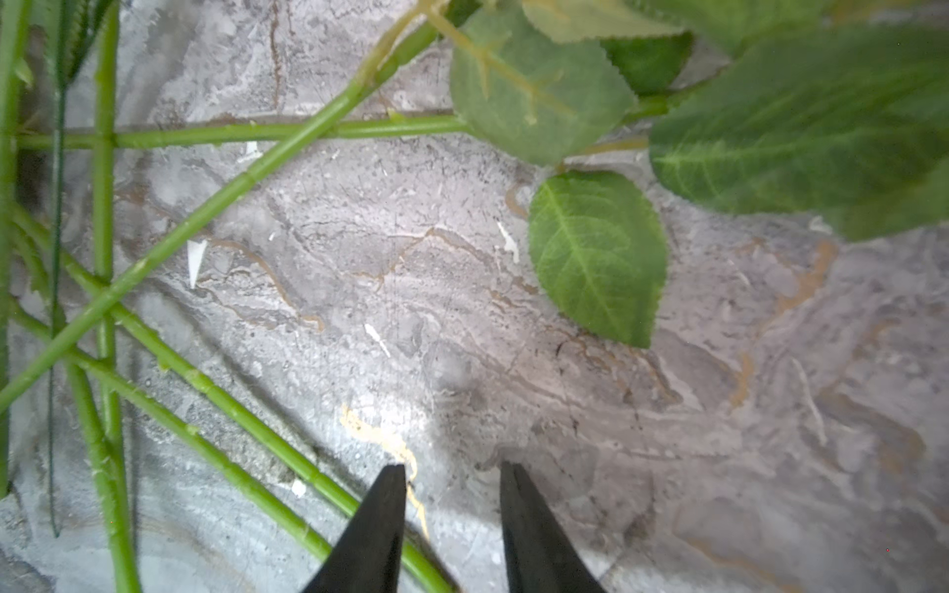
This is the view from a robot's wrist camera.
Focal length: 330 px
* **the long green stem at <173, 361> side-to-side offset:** 0.107 m to the left
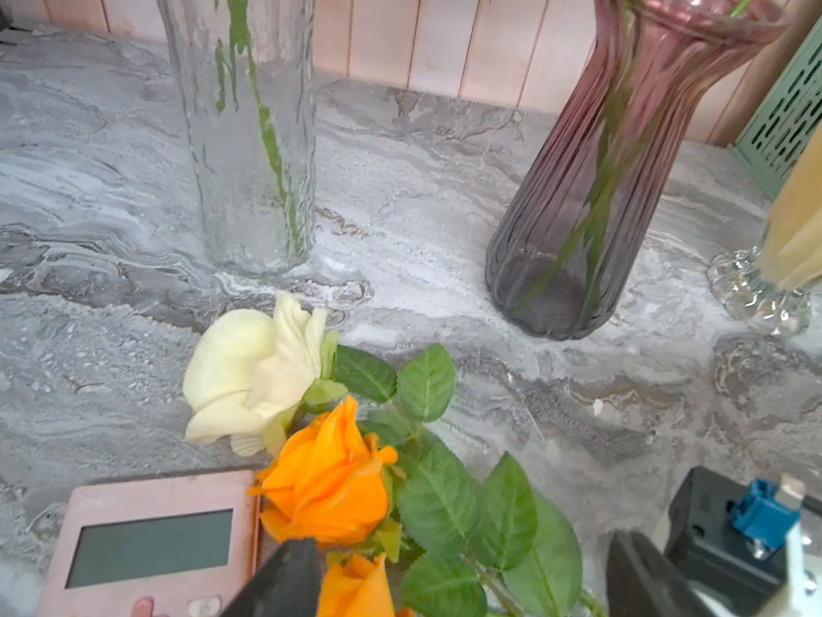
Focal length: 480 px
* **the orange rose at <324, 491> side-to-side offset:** 0.055 m to the left
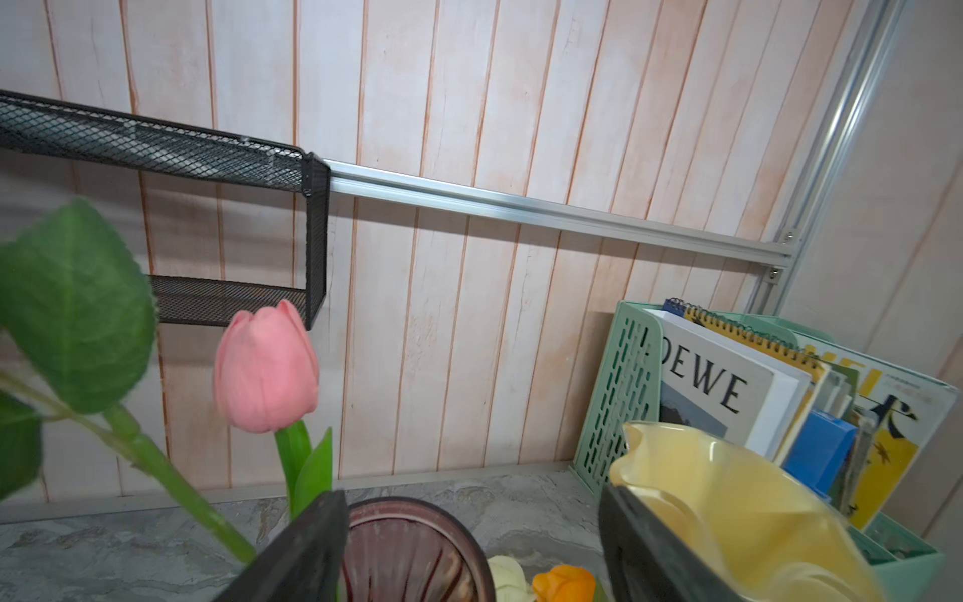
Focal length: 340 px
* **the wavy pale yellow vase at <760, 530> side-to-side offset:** 0.209 m to the right
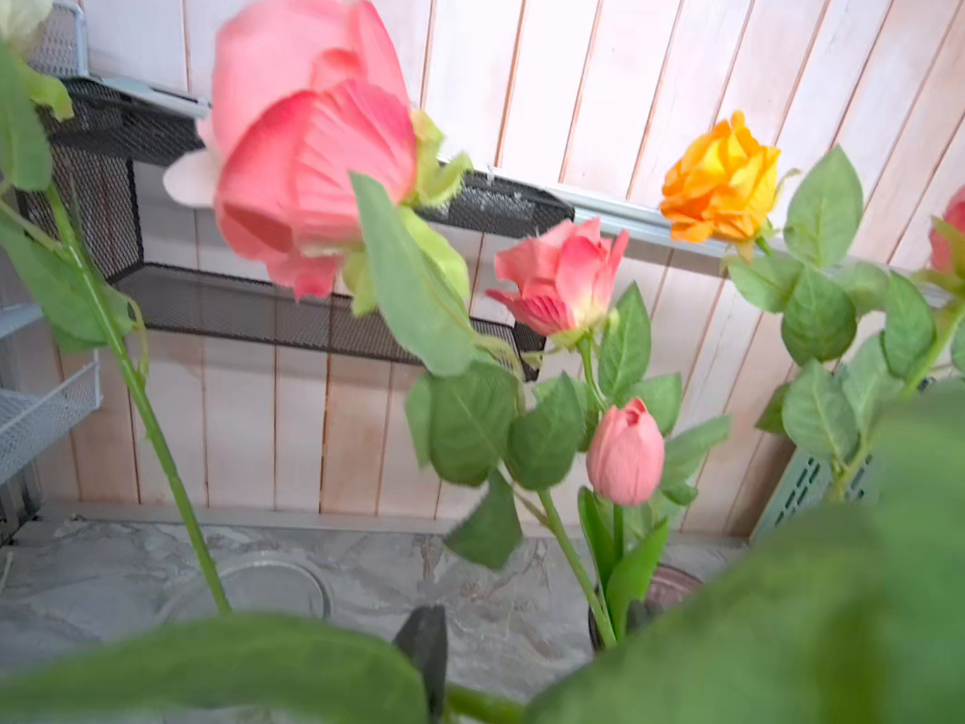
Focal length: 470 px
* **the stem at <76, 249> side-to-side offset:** 0.187 m to the left
